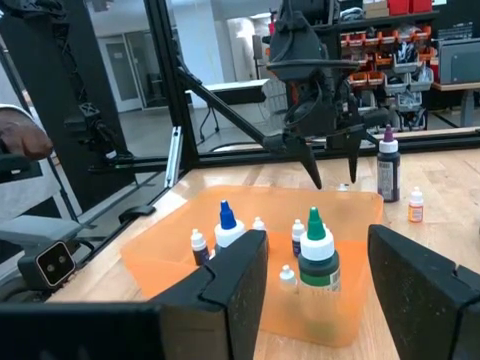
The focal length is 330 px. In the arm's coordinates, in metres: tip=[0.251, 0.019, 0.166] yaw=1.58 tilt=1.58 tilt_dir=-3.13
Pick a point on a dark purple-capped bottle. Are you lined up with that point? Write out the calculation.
Dark purple-capped bottle: pixel (388, 165)
Where the gripper would land if it went straight down: below the image
Error right in the image ≈ 0.130 m
Error up in the image ≈ 0.376 m
Image right, in the arm's axes = (cos(yaw), sin(yaw)) = (cos(1.58), sin(1.58)) = (-0.009, 1.000)
Image up, in the arm's axes = (-sin(yaw), cos(yaw)) = (-1.000, -0.009)
Move = error right × image right + error up × image up = 0.130 × (-0.009, 1.000) + 0.376 × (-1.000, -0.009) = (-0.377, 0.127) m
Target = tip + move = (0.251, 0.019) + (-0.377, 0.127) = (-0.126, 0.146) m
Length of the move = √((-0.377)² + 0.127²) = 0.398 m
Lined up (within 0.02 m)? 0.398 ≥ 0.02, so no
